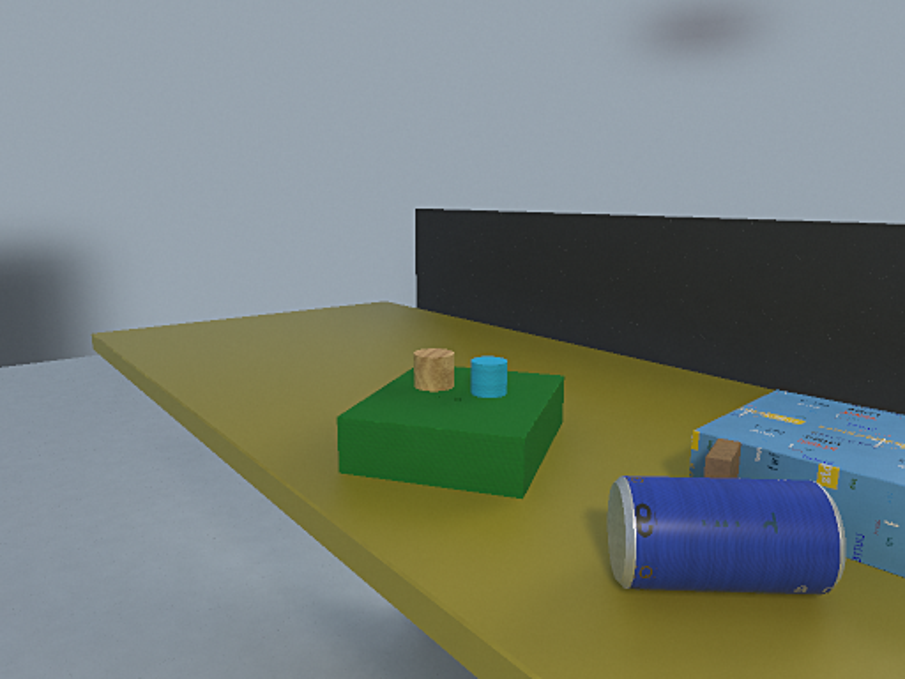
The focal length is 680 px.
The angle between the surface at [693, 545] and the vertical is 15 degrees.
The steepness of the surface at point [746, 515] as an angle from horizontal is 44 degrees.
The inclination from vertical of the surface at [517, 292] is 0 degrees.
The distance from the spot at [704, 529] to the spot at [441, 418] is 0.243 meters.
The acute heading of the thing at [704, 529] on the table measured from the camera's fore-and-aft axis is 87 degrees.
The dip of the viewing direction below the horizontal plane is 12 degrees.
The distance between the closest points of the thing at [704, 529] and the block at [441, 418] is 0.095 meters.
